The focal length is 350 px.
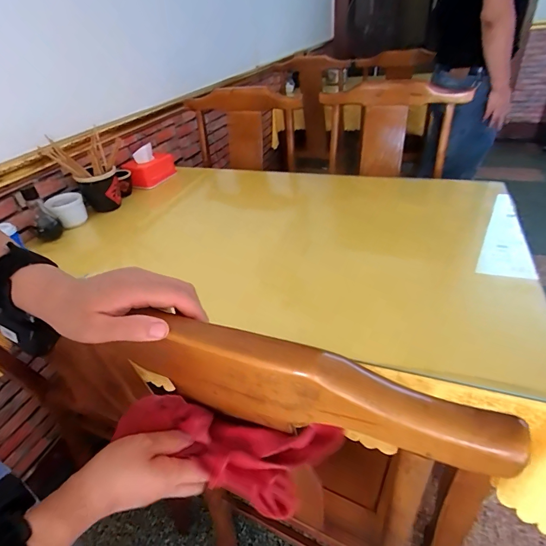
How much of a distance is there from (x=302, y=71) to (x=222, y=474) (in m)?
2.288

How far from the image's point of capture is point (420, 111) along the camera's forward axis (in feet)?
6.293

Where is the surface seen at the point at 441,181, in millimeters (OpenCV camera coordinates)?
(509, -278, 1062)

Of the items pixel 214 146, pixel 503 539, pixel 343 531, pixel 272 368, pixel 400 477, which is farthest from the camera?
pixel 214 146

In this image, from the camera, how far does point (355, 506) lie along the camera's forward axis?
671 millimetres

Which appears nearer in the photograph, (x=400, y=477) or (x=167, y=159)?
(x=400, y=477)

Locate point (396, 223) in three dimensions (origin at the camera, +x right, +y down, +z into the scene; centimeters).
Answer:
(42.1, -16.9, 120.1)

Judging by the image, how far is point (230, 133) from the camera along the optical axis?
1.423m

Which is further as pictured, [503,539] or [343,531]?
[503,539]

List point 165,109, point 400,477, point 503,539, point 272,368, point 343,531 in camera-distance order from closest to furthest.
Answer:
point 272,368, point 400,477, point 343,531, point 503,539, point 165,109

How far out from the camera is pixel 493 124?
150.8 cm

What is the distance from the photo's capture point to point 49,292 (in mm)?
299

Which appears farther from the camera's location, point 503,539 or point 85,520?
point 503,539

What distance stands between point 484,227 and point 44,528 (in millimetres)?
1200

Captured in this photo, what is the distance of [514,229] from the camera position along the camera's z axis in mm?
1031

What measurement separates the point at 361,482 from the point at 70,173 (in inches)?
42.40

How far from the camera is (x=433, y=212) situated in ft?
3.787

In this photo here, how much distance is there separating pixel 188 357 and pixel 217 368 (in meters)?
0.028

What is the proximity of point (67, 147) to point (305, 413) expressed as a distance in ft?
3.451

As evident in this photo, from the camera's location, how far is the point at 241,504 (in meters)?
0.786

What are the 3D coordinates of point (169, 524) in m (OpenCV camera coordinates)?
(-0.292, 0.707, 0.989)

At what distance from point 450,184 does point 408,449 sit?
991 millimetres

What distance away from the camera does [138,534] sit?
97.0 centimetres
